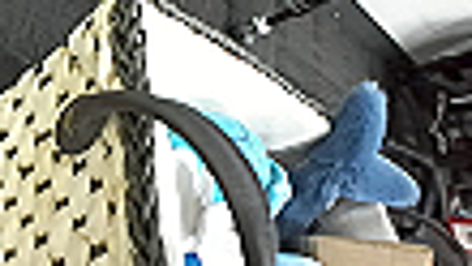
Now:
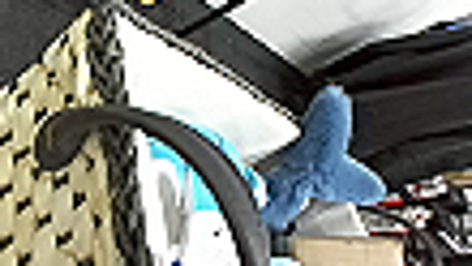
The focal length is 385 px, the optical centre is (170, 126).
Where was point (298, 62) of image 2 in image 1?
[409, 48]
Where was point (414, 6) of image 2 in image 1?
out of view
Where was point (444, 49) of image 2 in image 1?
out of view
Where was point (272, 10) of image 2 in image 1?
out of view
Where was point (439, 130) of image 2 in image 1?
out of view
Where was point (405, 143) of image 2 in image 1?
out of view
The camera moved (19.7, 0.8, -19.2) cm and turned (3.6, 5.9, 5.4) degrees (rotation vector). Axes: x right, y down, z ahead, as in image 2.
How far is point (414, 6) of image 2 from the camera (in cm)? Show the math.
In image 1: out of view, so can't triangulate
Depth ≈ 167.0 cm
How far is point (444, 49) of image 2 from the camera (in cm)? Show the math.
In image 1: out of view, so can't triangulate
Depth ≈ 146.6 cm
